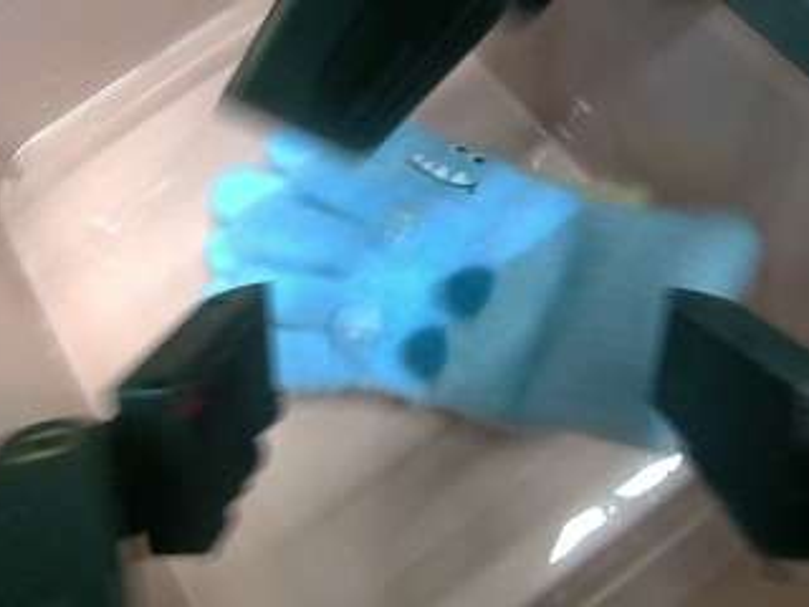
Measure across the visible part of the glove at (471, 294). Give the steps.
Physical size ≈ 7.4 cm
Edge pixels: (453, 411), (494, 159)
Size in pixels = √((494 - 453)² + (411 - 159)²) = 255 px
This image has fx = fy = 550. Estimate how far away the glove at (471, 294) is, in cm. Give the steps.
Depth = focal length · physical size / size in pixels = 550 · 7.4 / 255 = 16.0 cm
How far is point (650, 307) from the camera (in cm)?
12.7
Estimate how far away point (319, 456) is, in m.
0.162
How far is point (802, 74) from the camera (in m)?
0.100
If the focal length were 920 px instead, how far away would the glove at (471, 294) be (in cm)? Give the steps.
Depth = focal length · physical size / size in pixels = 920 · 7.4 / 255 = 26.7 cm
